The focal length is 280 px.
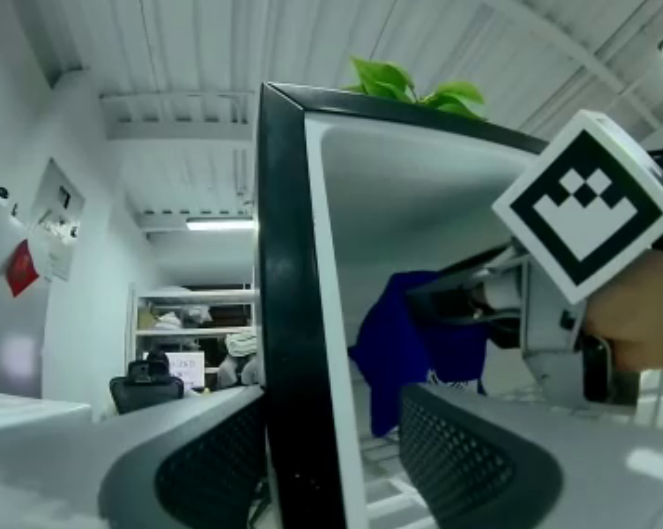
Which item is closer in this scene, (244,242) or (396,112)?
(396,112)

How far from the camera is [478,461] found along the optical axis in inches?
2.78

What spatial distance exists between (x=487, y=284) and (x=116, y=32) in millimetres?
2363

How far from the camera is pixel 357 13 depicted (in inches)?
53.85

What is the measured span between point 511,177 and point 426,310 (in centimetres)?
12.6

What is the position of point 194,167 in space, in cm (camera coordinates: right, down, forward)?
(-144.3, -100.1, 265.6)

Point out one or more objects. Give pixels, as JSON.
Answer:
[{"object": "cloth", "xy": [398, 329]}]

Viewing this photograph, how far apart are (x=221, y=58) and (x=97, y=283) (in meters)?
2.158

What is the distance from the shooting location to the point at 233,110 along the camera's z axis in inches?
80.62

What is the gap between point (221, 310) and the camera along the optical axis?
375.0 cm

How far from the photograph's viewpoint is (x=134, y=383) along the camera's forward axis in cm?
167.6

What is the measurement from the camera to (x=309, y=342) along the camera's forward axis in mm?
96

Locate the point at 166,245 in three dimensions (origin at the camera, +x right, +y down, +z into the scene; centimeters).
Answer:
(-242.7, -24.9, 376.2)

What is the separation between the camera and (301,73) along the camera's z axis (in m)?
1.787

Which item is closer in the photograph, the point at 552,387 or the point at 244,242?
the point at 552,387

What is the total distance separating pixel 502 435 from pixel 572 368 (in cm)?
10.6

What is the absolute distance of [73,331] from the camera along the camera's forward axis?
1.506m

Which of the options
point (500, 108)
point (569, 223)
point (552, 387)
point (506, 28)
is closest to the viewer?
point (569, 223)
